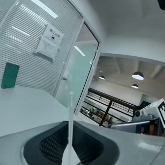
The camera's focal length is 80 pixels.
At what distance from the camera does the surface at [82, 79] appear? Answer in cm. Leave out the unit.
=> 207.5
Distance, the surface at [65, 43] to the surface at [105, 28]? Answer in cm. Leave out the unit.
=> 177.6
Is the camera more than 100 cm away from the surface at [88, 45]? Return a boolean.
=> True
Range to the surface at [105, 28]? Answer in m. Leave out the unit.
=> 2.207
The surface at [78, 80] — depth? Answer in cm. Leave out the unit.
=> 198.4
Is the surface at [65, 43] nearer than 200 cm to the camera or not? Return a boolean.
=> True
